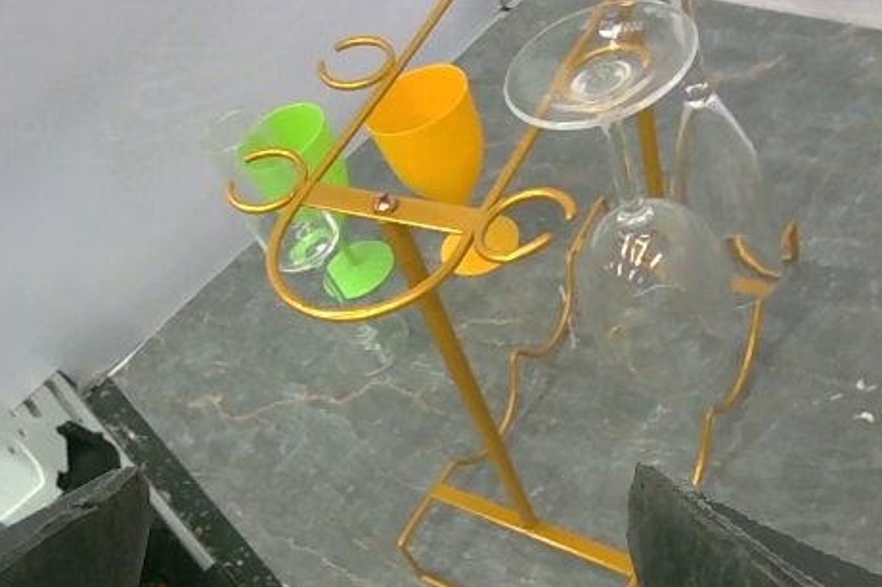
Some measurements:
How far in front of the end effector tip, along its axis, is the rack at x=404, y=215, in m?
around 0.157 metres

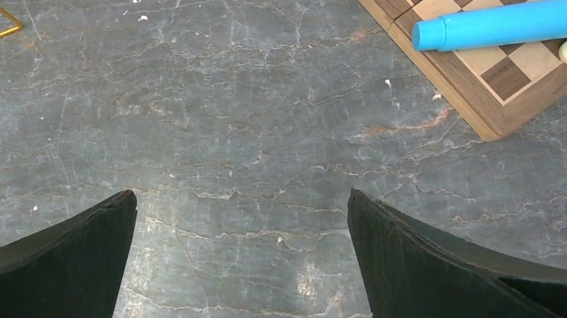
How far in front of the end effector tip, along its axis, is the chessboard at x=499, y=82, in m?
around 0.172 metres

